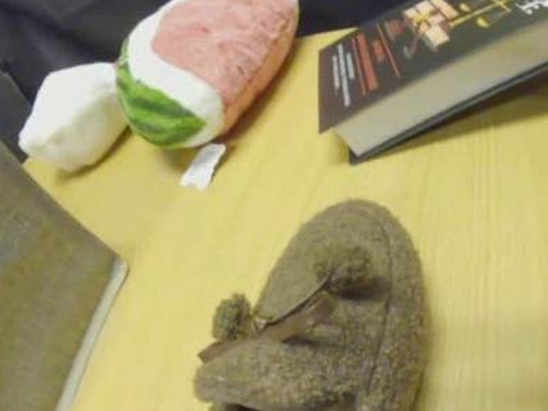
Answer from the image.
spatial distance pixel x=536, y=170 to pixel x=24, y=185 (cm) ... 34.4
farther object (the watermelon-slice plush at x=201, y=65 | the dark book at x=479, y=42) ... watermelon-slice plush
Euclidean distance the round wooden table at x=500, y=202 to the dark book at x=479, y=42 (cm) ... 12.7
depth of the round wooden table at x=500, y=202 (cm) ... 24.9
